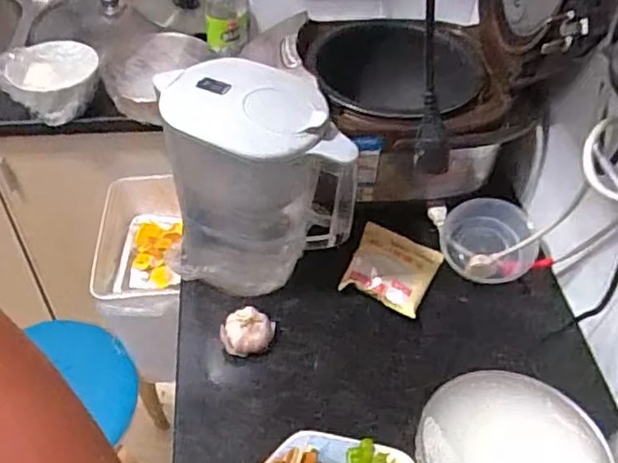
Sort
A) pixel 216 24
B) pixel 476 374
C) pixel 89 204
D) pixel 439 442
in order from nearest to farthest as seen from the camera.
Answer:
pixel 439 442
pixel 476 374
pixel 216 24
pixel 89 204

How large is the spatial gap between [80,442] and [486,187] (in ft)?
2.176

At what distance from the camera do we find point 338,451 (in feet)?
2.072

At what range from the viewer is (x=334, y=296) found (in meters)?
0.782

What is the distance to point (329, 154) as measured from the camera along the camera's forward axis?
2.068ft

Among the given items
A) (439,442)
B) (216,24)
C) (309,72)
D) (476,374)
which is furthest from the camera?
(216,24)

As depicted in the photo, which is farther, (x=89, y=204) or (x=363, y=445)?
(x=89, y=204)

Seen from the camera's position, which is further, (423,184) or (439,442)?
(423,184)

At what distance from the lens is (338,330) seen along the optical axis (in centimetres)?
76.5

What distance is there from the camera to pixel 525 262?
2.666 feet

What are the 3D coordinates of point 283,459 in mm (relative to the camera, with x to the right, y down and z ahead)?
(-27, 222, 593)

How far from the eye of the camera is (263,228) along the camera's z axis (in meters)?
0.693

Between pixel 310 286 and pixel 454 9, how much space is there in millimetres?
796

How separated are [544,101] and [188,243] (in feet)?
1.559

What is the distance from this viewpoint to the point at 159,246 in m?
1.012

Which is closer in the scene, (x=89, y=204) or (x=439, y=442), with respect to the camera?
(x=439, y=442)

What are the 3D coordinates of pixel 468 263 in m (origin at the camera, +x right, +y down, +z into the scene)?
(0.199, 0.043, 0.809)

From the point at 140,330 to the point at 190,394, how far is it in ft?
1.352

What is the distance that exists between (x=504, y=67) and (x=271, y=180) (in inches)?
14.88

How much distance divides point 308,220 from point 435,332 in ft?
0.668

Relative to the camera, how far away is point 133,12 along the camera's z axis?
114.7 centimetres

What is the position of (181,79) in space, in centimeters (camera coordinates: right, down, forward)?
(-13.8, -16.2, 65.0)

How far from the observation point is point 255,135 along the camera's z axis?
0.599 m
